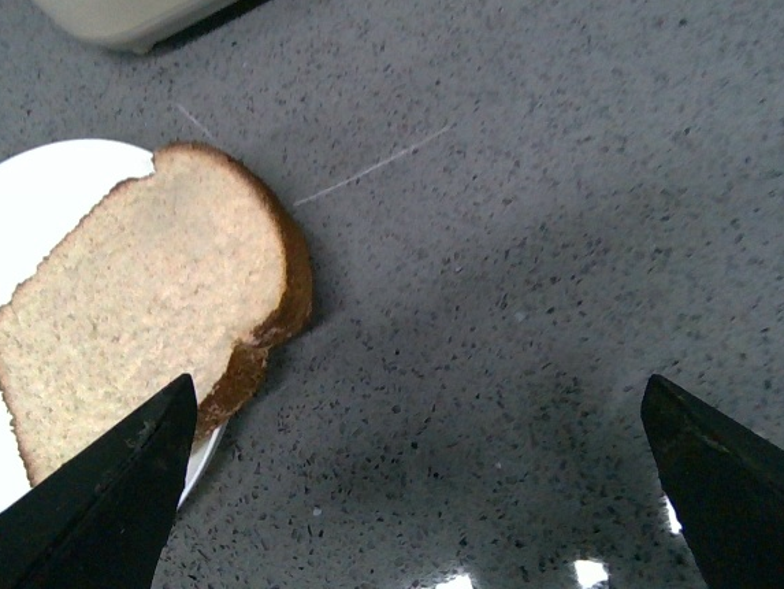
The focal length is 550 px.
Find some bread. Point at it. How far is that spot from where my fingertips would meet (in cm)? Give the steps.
Where the fingertips would meet: at (405, 389), depth: about 10.0 cm
Bread: at (181, 274), depth: about 18.6 cm
Ahead = object depth - fingertip depth = 18.6 - 10.0 = 8.6 cm
Right of the fingertips: about -7.0 cm
Down from the fingertips: about -2.0 cm
Straight-line distance = sqrt(ahead^2 + right^2 + down^2) = sqrt(8.6^2 + (-7.0)^2 + (-2.0)^2) = 11.3 cm
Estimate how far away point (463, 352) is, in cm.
18.5
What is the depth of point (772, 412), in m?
0.158
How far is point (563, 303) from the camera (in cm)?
18.1
